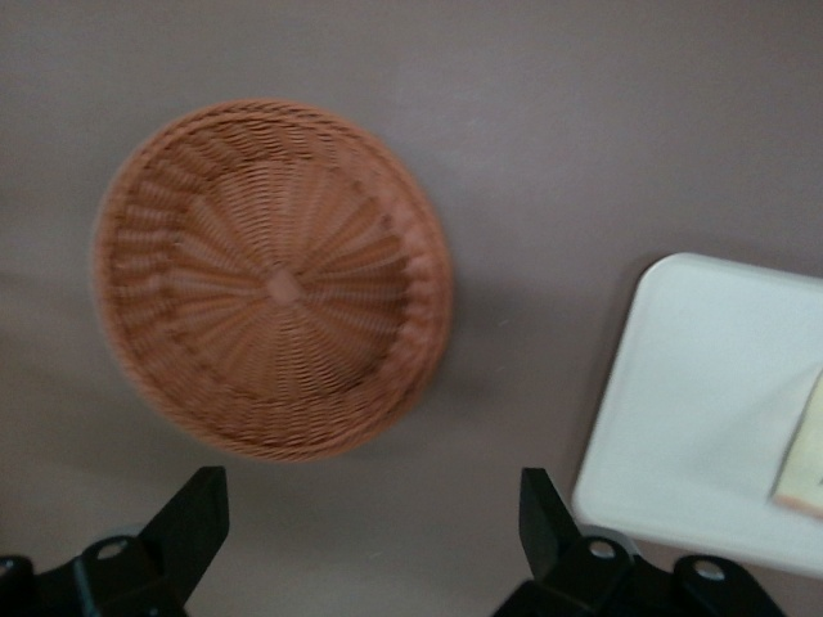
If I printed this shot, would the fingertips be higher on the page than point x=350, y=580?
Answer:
Yes.
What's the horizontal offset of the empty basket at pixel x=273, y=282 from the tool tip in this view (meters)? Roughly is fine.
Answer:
0.11 m to the left.
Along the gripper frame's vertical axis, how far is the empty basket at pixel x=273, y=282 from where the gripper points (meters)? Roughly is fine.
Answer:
0.04 m up.
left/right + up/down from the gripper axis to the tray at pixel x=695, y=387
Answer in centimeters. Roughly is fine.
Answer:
27 cm to the right, 6 cm down.
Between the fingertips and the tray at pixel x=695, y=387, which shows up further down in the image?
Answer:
The fingertips.
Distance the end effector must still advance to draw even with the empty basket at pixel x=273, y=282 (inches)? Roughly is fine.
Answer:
11 in.
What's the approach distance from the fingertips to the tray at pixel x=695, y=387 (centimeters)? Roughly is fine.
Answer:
27 cm.
